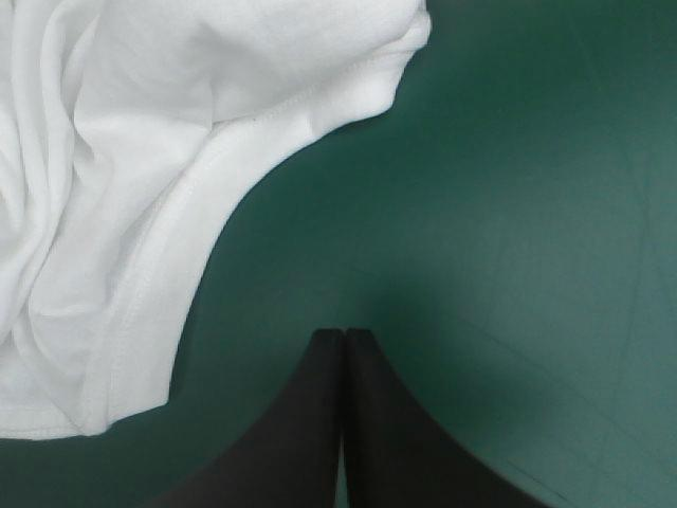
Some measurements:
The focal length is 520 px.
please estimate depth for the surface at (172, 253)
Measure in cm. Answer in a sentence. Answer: Looking through the camera, the surface at (172, 253) is about 18 cm away.
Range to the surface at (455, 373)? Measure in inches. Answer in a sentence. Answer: In camera coordinates, the surface at (455, 373) has a depth of 7 in.
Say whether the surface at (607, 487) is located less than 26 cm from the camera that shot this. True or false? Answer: True
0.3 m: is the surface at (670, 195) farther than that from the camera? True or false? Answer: False
